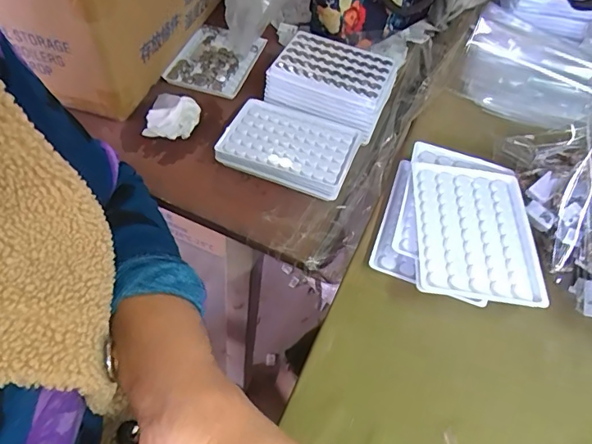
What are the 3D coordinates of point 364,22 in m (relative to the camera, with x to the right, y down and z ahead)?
(0.084, -0.246, 0.576)

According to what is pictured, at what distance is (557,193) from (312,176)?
210mm

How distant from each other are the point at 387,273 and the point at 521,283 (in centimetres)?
9.9

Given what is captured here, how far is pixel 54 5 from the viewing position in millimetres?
407

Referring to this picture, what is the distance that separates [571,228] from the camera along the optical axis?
1.244 ft

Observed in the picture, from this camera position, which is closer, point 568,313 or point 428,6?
point 568,313

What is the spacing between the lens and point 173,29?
0.540 metres

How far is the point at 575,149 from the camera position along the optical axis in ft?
1.357

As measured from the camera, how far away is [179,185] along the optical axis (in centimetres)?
46.0

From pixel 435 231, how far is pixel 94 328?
0.256 m

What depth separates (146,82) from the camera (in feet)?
1.704

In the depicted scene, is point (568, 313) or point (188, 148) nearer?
point (568, 313)

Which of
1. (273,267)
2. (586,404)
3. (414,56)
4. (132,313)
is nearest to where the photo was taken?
(132,313)

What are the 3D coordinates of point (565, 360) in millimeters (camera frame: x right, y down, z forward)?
(198, 101, 344)

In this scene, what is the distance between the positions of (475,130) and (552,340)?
0.223 m

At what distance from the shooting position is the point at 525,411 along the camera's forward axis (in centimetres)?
31.7

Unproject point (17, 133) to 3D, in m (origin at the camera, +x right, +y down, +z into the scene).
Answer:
(-0.129, -0.041, 0.218)

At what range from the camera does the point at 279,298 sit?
1209mm

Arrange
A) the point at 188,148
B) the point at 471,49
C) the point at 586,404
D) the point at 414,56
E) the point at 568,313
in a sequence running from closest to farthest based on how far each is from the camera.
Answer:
the point at 586,404 < the point at 568,313 < the point at 188,148 < the point at 471,49 < the point at 414,56

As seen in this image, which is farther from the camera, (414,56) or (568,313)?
(414,56)

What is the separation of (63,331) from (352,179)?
32.2 centimetres

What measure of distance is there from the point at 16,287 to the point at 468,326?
0.965 feet

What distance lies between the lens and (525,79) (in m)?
0.540
